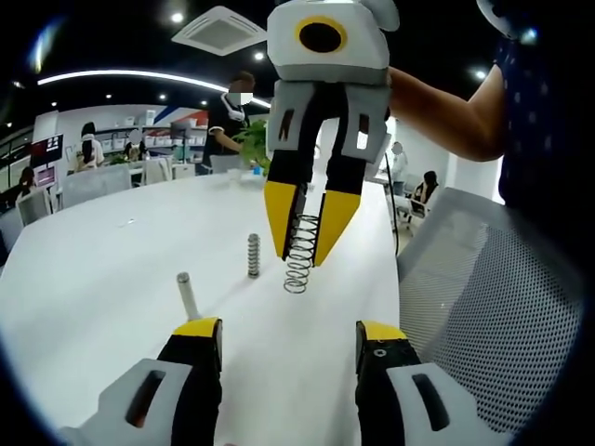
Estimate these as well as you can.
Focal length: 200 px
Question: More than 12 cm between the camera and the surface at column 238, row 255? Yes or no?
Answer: Yes

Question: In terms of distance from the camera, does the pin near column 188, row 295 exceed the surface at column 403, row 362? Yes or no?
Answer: Yes

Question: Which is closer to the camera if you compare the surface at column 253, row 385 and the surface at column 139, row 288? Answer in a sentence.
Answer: It looks like the surface at column 253, row 385 is nearer.

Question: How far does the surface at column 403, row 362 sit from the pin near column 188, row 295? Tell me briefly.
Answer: Best guess: 16.3 cm.

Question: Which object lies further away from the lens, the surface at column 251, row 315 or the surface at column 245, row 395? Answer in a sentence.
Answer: I'd go with the surface at column 251, row 315.

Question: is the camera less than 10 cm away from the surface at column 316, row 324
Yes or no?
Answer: No

